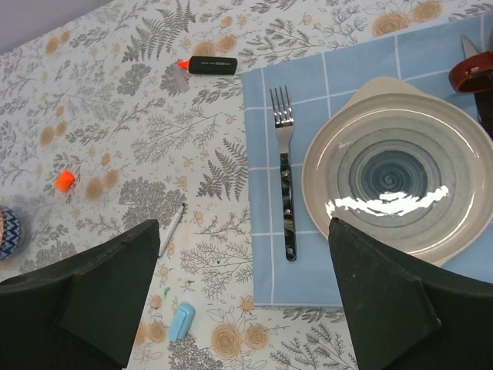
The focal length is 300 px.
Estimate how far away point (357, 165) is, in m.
0.338
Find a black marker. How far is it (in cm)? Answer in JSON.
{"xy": [209, 65], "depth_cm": 43.9}
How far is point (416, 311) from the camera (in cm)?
7.2
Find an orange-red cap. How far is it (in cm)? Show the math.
Position in the image: (65, 180)
Edges: (59, 190), (71, 171)
Apparent size = √((71 - 59)² + (190 - 171)²) = 22 px
Physical size ≈ 3.9 cm
Depth = focal length · physical size / apparent size = 300 · 3.9 / 22 = 53.2 cm
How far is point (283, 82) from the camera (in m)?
0.395
